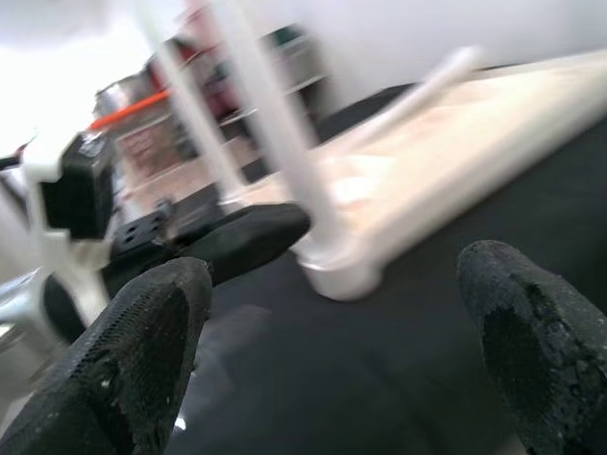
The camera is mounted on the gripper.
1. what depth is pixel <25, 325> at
19.9cm
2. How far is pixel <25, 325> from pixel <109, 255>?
5.5cm
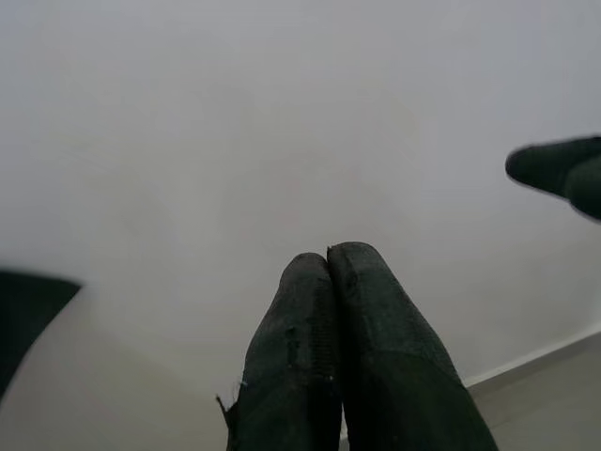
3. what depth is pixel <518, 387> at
89.1cm
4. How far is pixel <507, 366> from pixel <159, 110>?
90.5cm
